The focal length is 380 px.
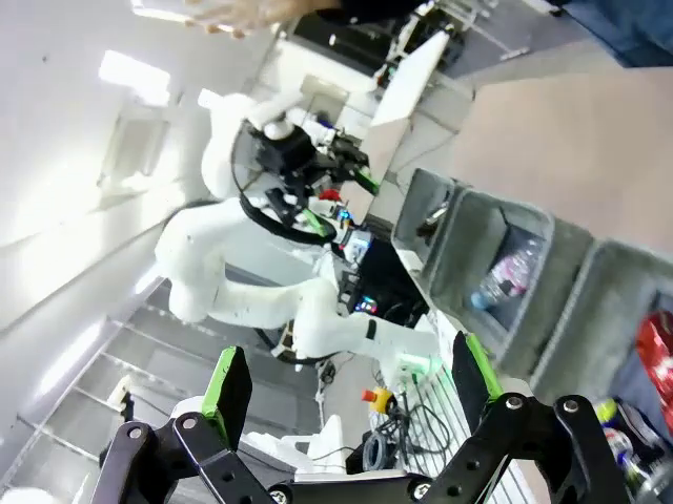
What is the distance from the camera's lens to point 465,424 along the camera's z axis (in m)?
0.768

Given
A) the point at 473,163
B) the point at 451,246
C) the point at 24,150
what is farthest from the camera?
the point at 24,150

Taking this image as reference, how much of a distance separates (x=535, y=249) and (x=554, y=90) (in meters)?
0.363

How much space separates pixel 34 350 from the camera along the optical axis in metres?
2.189

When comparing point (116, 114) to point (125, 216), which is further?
point (125, 216)

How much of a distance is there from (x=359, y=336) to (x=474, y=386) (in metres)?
0.917

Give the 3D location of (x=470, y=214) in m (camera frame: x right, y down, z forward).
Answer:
(0.250, -0.084, 0.685)

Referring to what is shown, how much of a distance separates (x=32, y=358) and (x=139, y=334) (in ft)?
5.525

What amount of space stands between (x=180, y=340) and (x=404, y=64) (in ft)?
12.101

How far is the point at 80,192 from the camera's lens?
7.642 ft

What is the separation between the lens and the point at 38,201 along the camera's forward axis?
1.848 meters

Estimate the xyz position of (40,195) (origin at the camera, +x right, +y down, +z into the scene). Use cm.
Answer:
(-182.2, -39.6, 185.3)

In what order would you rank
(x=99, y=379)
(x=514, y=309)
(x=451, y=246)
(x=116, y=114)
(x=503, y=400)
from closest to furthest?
(x=503, y=400)
(x=514, y=309)
(x=451, y=246)
(x=116, y=114)
(x=99, y=379)

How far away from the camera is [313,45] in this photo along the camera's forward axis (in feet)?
16.515

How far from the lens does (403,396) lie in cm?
98.3

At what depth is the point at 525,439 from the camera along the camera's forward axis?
3.48 inches

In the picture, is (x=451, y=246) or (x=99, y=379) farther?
(x=99, y=379)

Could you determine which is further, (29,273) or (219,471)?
(29,273)

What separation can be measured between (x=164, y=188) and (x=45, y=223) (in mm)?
2073

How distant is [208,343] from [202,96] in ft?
9.586

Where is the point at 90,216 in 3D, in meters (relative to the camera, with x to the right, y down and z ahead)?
(-1.936, -0.342, 2.605)

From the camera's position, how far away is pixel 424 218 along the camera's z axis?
1.027 meters

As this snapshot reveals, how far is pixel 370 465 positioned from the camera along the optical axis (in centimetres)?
100.8
